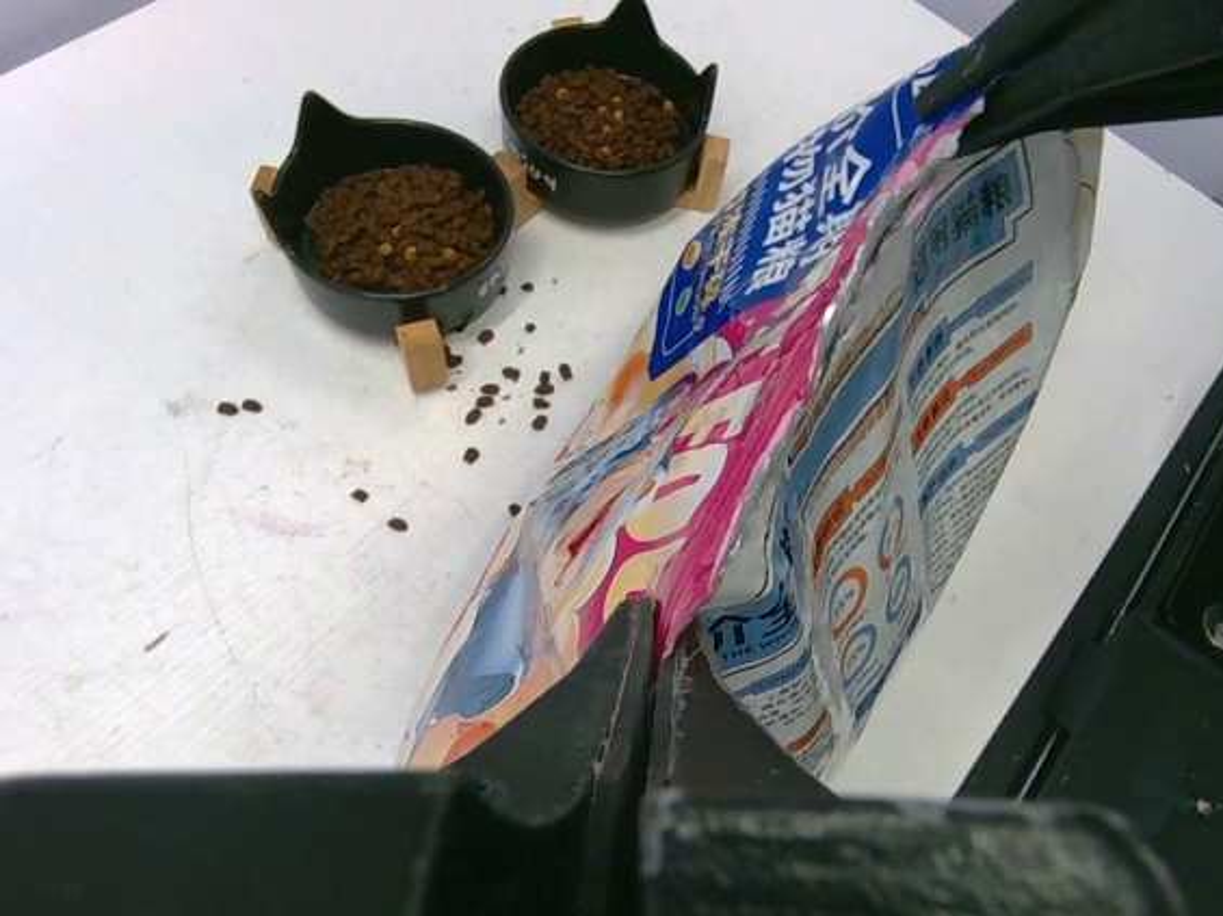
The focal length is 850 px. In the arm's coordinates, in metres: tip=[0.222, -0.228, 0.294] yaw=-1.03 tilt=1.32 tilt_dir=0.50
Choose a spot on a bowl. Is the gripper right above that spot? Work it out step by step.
Bowl: at (338, 146)
Going straight down, the gripper lands at: (591, 812)
Gap right in the image ≈ -0.163 m
Gap up in the image ≈ 0.342 m
Image right, in the arm's axes = (cos(yaw), sin(yaw)) = (cos(-1.03), sin(-1.03)) = (0.515, -0.857)
Image up, in the arm's axes = (-sin(yaw), cos(yaw)) = (0.857, 0.515)
Move = gap right × image right + gap up × image up = -0.163 × (0.515, -0.857) + 0.342 × (0.857, 0.515) = (0.209, 0.316) m
Target = tip + move = (0.222, -0.228) + (0.209, 0.316) = (0.431, 0.088) m
Distance to move = √(0.209² + 0.316²) = 0.379 m
Lined up (within 0.02 m)? 0.379 ≥ 0.02, so no
